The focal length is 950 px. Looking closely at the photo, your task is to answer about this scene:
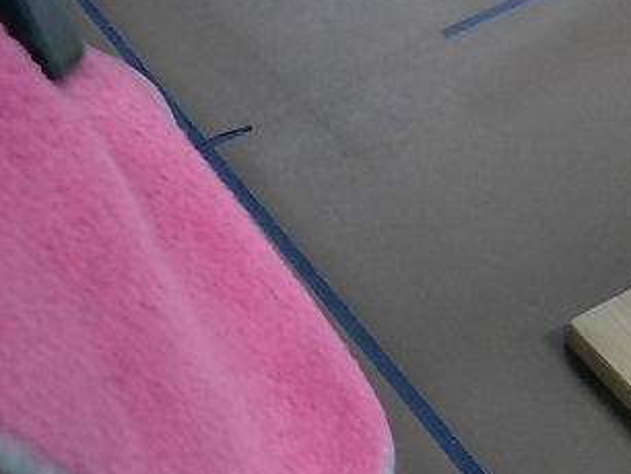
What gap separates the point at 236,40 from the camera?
740 millimetres

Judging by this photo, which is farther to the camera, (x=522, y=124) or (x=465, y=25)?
(x=465, y=25)

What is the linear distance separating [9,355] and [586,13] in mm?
683

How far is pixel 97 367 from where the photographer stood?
0.480 ft

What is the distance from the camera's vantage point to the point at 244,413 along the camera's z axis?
0.589ft

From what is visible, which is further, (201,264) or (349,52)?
(349,52)

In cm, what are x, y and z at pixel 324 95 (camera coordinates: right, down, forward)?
(0.6, -10.2, 69.4)

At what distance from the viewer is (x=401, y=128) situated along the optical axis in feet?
2.19

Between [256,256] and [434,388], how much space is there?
13.38 inches

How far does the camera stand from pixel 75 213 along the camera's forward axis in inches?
6.22

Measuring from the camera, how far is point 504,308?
0.57 meters

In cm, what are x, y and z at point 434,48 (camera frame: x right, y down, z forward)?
(8.7, -14.0, 72.4)

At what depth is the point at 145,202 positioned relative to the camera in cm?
19.9

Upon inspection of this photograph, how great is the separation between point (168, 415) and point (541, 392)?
0.41 m

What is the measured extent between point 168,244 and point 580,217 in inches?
17.92

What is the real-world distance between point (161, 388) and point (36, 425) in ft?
0.10

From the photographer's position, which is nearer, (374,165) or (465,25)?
(374,165)

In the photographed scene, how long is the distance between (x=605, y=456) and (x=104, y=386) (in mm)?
411

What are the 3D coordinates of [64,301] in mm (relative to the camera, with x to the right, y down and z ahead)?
(-40, 10, 148)

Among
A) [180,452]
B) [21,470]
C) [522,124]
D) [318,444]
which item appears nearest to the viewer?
[21,470]

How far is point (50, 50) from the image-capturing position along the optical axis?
0.19 meters

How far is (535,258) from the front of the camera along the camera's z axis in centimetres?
59.0

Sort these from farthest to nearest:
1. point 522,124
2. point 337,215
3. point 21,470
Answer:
point 522,124
point 337,215
point 21,470
